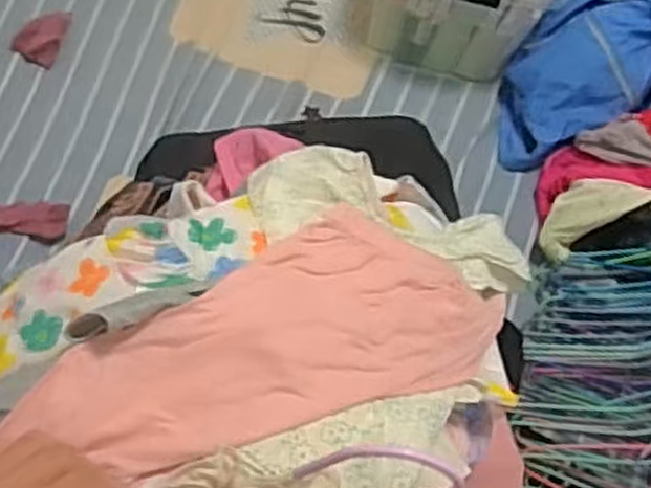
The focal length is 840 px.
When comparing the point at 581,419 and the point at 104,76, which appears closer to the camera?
the point at 581,419

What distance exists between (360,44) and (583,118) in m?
0.372

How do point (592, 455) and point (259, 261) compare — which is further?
point (592, 455)

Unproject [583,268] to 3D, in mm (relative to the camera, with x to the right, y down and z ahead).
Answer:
(370, 42, 1281)

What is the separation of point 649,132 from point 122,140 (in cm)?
75.8

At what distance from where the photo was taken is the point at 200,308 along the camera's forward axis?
70.7 cm

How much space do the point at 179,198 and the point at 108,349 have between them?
28.6 centimetres

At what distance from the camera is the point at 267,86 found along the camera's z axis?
137.4cm

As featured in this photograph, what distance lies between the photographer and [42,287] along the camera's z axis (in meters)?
0.783

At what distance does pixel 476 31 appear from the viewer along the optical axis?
1.373 meters

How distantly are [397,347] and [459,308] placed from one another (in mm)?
80

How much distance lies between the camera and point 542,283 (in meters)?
1.262

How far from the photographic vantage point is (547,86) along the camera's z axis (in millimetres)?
1347

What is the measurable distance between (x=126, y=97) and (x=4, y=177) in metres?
0.227

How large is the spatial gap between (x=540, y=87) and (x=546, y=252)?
25.9 cm

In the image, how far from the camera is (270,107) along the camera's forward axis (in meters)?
1.352

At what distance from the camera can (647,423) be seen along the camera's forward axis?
1.121m

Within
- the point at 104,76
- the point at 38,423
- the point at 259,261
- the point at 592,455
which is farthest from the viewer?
the point at 104,76

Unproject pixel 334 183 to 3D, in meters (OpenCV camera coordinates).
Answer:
(0.007, -0.054, 0.817)

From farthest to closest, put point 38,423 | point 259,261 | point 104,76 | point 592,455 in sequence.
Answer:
point 104,76 → point 592,455 → point 259,261 → point 38,423

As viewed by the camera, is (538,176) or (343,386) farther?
(538,176)

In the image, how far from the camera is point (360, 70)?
4.648 ft

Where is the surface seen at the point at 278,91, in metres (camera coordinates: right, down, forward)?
(-0.079, -0.234, 1.374)
